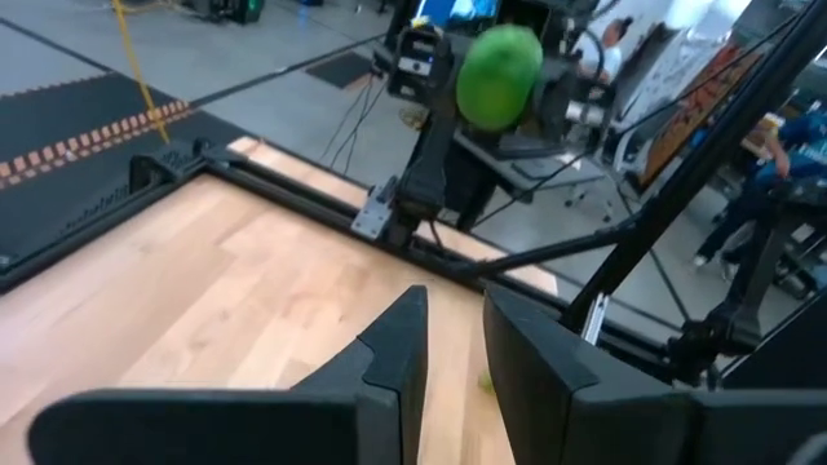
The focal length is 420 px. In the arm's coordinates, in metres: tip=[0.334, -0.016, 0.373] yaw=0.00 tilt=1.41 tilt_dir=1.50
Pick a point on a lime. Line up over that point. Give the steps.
Lime: pixel (498, 75)
Spot straight below the gripper: below the picture
Offset right in the picture ≈ 0.023 m
Offset up in the picture ≈ 0.171 m
Picture right, in the arm's axes = (cos(yaw), sin(yaw)) = (cos(0.00), sin(0.00)) = (1.000, 0.000)
Picture up, in the arm's axes = (-sin(yaw), cos(yaw)) = (0.000, 1.000)
Move = offset right · picture right + offset up · picture up = 0.023 · (1.000, 0.000) + 0.171 · (0.000, 1.000) = (0.023, 0.171) m
Goal = tip + move = (0.334, -0.016) + (0.023, 0.171) = (0.357, 0.155) m
Length of the move = √(0.023² + 0.171²) = 0.173 m
Lined up before moving (within 0.02 m)? 0.173 ≥ 0.02, so no
